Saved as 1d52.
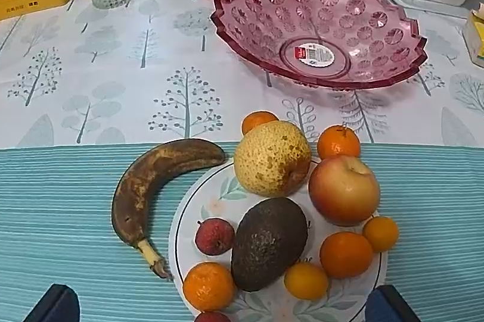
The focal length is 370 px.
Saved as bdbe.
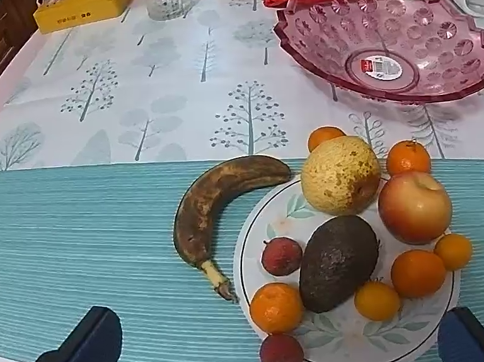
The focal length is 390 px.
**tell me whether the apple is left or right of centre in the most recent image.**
right

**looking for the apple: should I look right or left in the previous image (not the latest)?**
right

